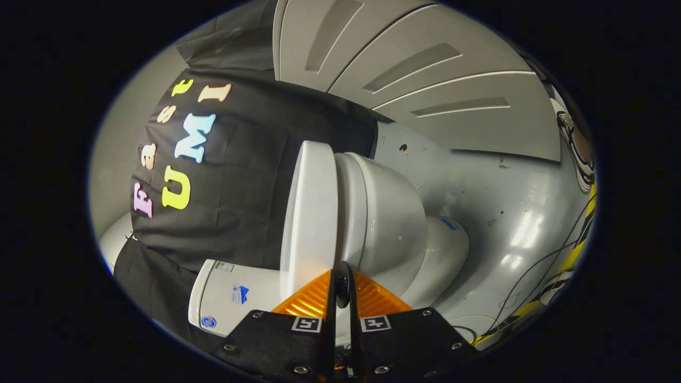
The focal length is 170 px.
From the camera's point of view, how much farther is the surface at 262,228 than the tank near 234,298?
64 cm
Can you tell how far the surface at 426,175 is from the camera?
56 cm
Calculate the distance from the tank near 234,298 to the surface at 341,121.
103 cm
